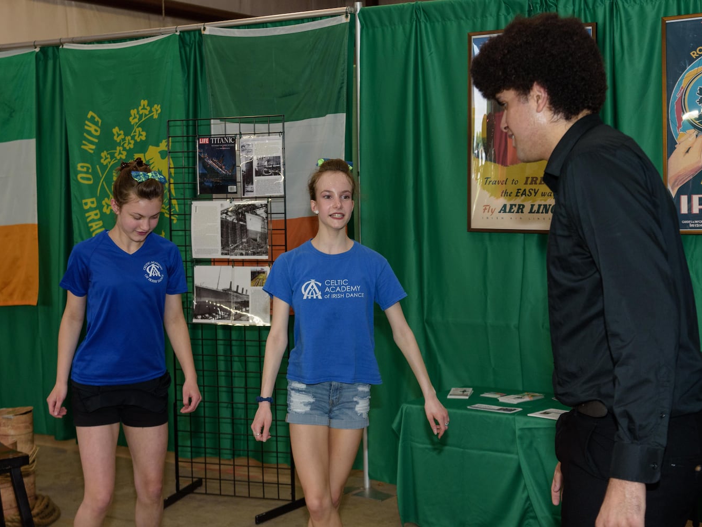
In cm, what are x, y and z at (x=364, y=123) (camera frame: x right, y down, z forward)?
(7, -72, 398)

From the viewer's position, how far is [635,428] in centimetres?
122

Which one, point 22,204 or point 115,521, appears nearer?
point 115,521

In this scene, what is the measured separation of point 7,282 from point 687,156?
12.8ft

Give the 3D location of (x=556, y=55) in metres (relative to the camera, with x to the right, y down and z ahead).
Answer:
(0.38, -0.38, 1.41)

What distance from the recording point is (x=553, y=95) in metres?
1.44

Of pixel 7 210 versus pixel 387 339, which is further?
pixel 7 210

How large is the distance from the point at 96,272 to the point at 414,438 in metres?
1.57

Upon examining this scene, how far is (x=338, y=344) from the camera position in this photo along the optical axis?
8.56 feet

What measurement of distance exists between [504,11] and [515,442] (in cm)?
200

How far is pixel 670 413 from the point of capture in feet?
4.11

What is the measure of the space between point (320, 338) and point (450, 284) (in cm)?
141

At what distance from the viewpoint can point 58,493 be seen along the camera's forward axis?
13.1 ft

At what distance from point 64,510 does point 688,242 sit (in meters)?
3.20

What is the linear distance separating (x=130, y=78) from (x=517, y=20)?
332 cm

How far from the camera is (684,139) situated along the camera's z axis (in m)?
3.39

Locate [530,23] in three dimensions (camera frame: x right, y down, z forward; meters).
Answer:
(0.34, -0.45, 1.46)

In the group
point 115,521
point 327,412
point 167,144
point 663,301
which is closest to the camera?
point 663,301

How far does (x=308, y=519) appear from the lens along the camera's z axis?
141 inches

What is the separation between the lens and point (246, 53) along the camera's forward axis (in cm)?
409

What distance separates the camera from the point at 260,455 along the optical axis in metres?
4.30

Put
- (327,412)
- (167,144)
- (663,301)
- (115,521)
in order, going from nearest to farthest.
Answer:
(663,301)
(327,412)
(115,521)
(167,144)

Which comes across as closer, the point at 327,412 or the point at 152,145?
the point at 327,412
